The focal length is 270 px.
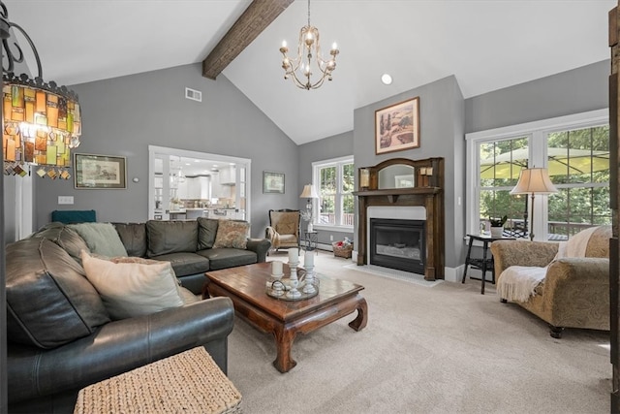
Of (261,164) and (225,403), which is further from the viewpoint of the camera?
(261,164)

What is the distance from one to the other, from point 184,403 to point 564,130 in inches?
180

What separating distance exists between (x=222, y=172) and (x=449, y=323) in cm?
639

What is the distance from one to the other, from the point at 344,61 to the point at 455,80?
5.57ft

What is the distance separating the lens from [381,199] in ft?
15.0

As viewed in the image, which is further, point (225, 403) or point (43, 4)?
point (43, 4)

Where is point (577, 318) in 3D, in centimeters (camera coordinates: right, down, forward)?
(211, 88, 212)

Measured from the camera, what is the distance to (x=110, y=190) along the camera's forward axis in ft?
14.3

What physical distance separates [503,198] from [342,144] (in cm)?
323

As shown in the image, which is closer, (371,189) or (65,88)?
(65,88)

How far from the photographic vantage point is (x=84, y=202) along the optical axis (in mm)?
4133

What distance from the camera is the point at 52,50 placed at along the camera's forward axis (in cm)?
294

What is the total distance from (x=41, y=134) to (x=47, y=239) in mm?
826

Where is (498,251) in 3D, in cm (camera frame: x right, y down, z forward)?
(204, 48, 291)

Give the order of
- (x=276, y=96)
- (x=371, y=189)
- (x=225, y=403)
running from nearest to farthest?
(x=225, y=403), (x=371, y=189), (x=276, y=96)

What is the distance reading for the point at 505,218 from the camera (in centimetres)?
349

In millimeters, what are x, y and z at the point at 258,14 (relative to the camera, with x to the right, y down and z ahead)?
(-678, -2523, 3521)

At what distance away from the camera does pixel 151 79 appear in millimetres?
4668

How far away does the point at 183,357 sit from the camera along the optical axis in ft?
3.48

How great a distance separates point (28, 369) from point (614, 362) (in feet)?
6.88

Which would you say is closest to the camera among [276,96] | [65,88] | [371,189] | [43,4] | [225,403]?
[225,403]

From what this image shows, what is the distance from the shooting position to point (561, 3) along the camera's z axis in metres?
2.74

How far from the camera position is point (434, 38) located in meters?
3.47
